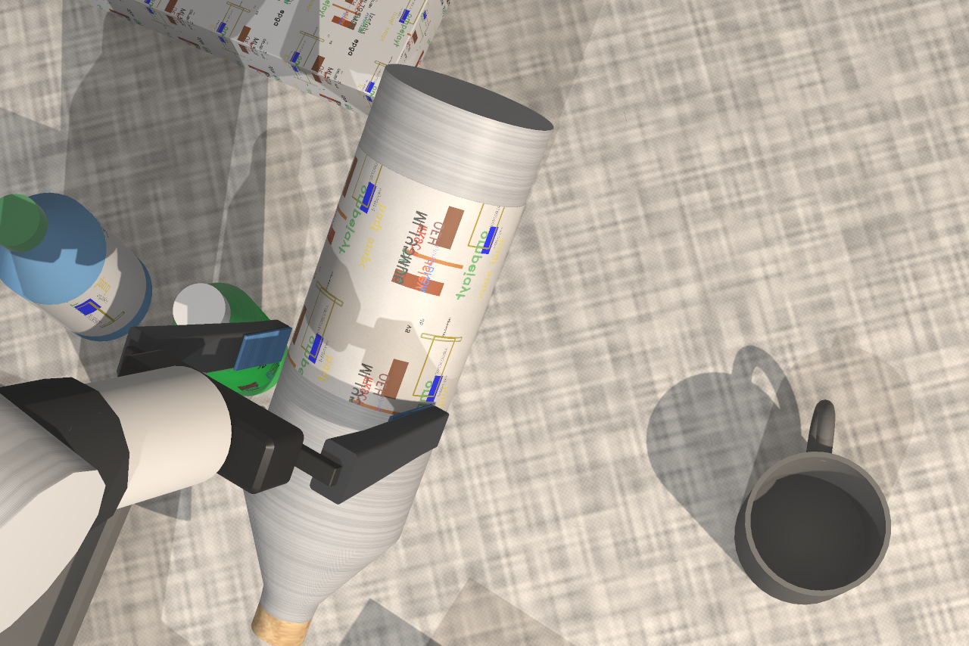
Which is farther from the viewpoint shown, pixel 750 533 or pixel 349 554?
pixel 750 533

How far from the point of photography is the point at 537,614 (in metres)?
0.987

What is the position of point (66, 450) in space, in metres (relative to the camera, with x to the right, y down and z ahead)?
(-0.147, 0.045, 0.570)

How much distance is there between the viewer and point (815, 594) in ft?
2.950

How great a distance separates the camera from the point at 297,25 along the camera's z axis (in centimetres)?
103.2

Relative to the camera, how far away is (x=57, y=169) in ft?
3.533

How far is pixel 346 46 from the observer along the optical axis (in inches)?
40.40

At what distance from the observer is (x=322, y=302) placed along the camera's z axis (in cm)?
80.1

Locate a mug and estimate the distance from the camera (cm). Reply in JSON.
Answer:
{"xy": [813, 522], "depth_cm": 98.3}

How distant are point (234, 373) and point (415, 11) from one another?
10.16 inches

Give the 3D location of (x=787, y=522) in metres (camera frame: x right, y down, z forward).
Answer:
(0.184, 0.121, 0.984)

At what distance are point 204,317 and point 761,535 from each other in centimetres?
35.8

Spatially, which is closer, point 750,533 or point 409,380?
point 409,380

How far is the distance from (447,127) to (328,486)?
17.7cm

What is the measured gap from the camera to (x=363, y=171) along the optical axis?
78.4cm

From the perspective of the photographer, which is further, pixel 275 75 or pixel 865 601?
pixel 275 75

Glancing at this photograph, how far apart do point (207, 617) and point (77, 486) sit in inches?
17.91

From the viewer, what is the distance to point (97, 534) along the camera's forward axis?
1.016 meters
